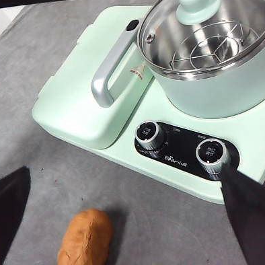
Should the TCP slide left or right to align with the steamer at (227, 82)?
Confirmed: right.

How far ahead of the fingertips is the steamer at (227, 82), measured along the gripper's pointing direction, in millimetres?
Estimated 196 mm.

